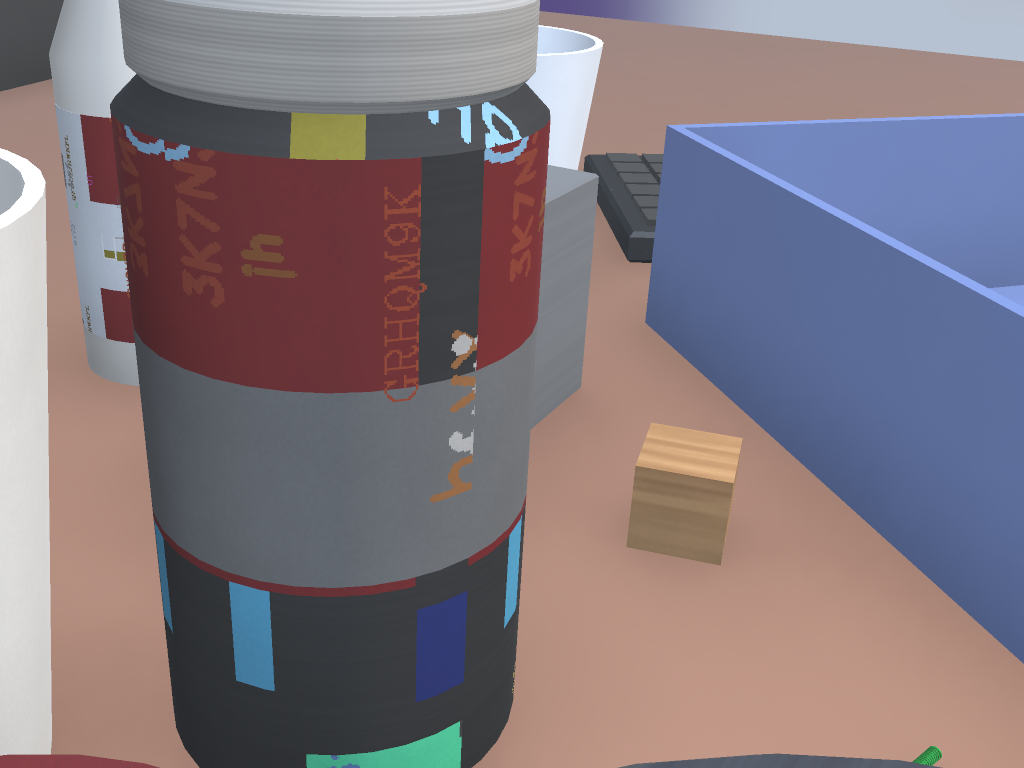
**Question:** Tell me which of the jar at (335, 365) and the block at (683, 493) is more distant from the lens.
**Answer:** block

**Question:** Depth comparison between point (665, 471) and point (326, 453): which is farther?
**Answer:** point (665, 471)

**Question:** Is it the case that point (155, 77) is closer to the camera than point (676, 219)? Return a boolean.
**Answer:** true

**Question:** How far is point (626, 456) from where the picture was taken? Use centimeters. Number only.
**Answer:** 33.7

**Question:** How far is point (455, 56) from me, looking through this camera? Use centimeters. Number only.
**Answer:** 15.4

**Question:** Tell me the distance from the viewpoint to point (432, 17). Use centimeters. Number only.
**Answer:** 15.0

